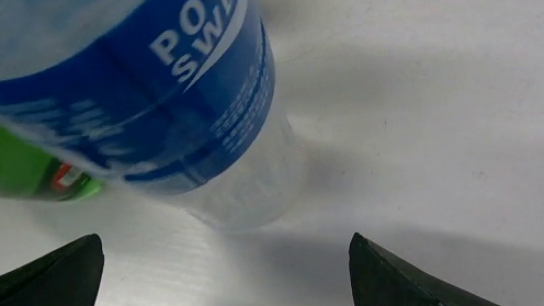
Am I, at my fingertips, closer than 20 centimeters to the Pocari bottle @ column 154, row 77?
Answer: Yes.
